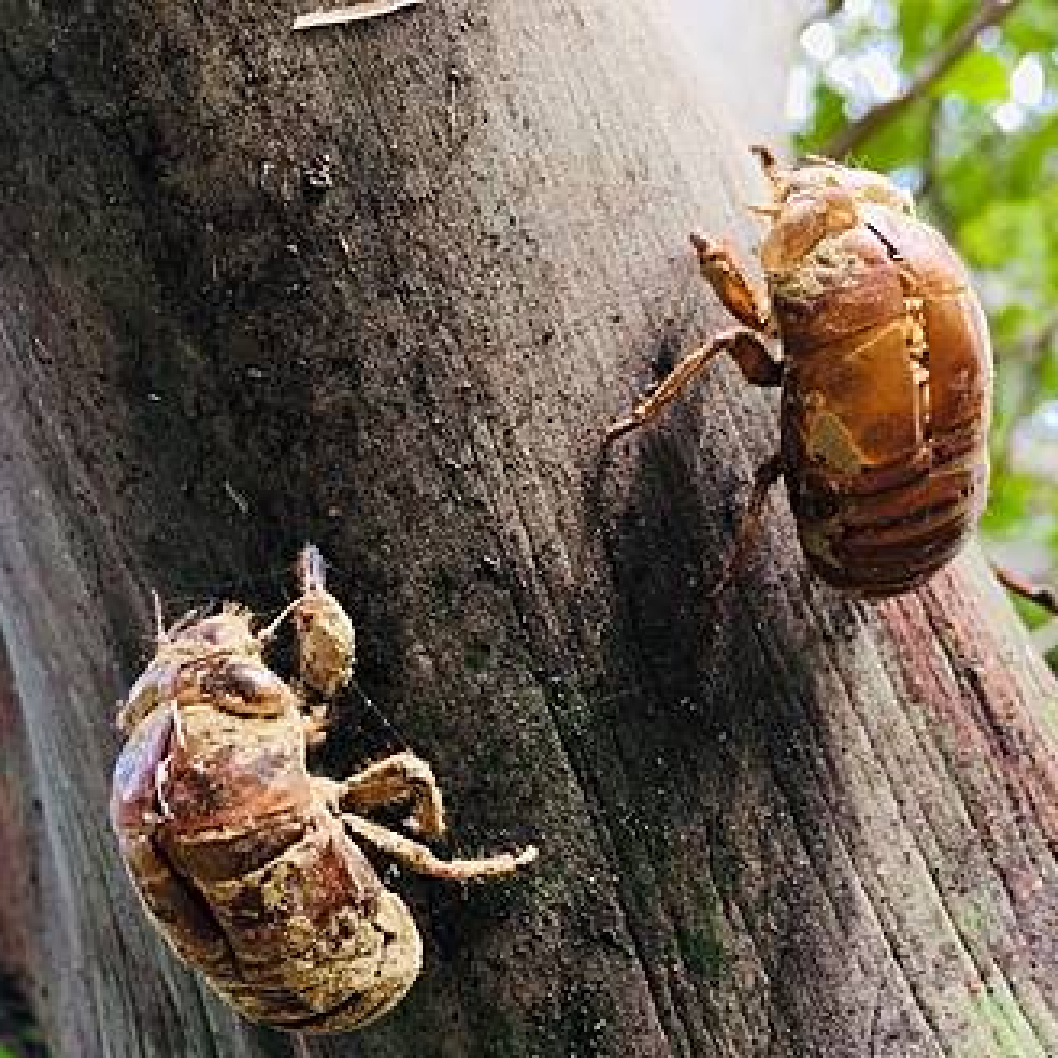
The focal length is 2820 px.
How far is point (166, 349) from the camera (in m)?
0.186
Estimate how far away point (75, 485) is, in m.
0.196
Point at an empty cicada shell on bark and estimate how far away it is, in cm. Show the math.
Location: (275, 820)
Edges: (204, 614), (346, 1027)
Size in the image = √((346 − 204)² + (1027 − 614)²) = 437 px
Actual size ≈ 3.0 cm
Distance from the camera = focal length × actual size / size in the image = 2820 × 3.0 / 437 = 19.4 cm
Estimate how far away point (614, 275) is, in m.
0.193
